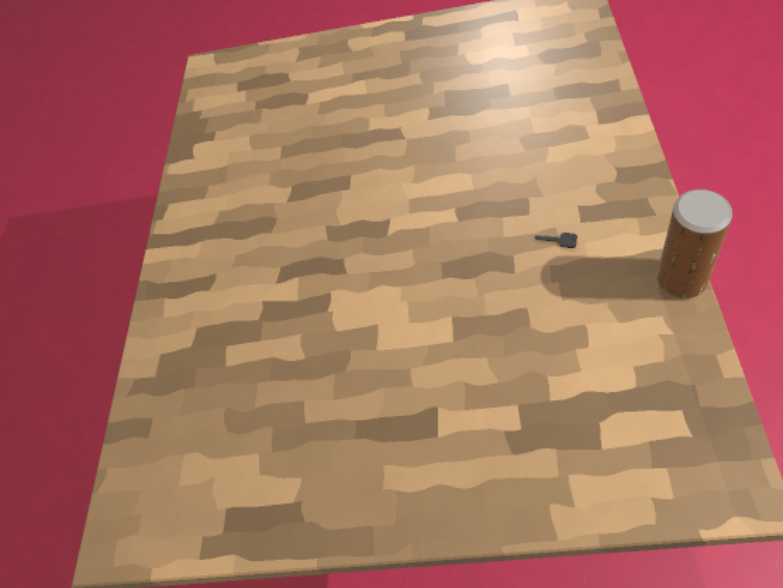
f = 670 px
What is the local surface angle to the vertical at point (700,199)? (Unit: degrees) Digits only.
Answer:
90
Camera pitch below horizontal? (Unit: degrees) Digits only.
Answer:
58
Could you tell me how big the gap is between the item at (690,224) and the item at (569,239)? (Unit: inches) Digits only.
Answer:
3.8
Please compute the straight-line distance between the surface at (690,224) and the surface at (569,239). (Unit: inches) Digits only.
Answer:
7.2
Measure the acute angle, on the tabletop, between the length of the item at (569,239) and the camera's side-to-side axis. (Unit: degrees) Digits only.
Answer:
15
